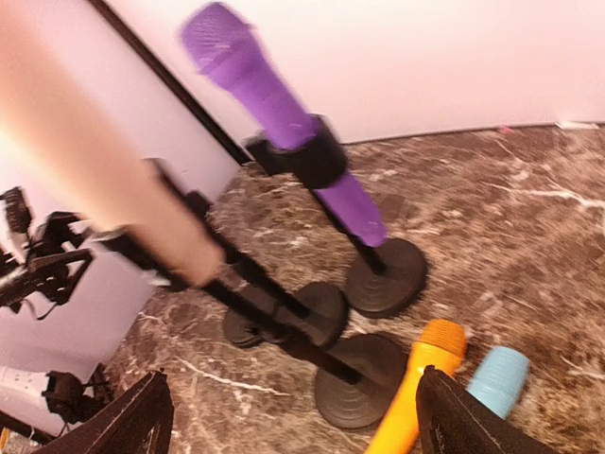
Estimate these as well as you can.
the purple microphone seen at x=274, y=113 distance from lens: 20.4cm
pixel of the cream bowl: not in this picture
